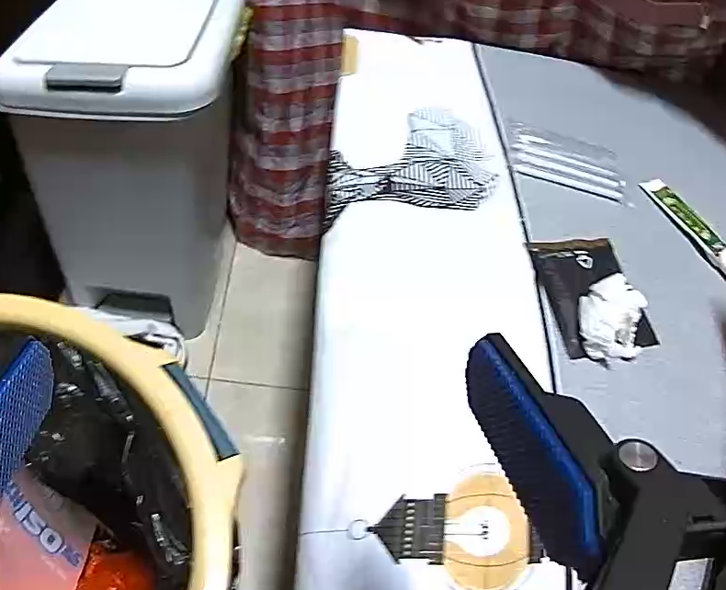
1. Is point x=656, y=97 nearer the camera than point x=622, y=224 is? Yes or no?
no
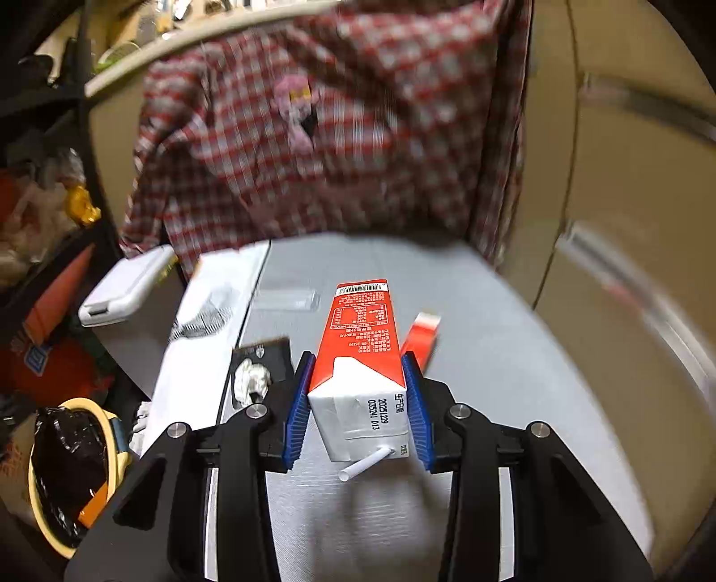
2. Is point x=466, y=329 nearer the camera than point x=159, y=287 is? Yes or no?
yes
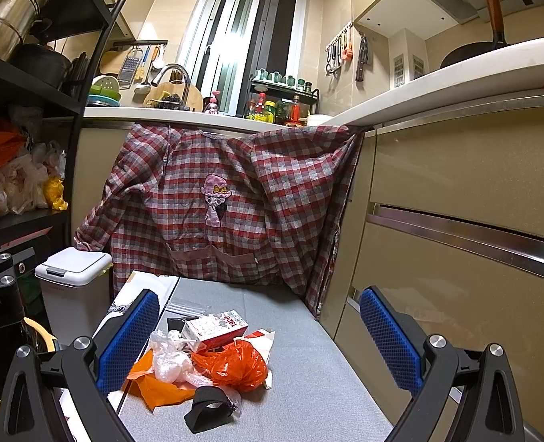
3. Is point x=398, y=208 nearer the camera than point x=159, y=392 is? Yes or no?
no
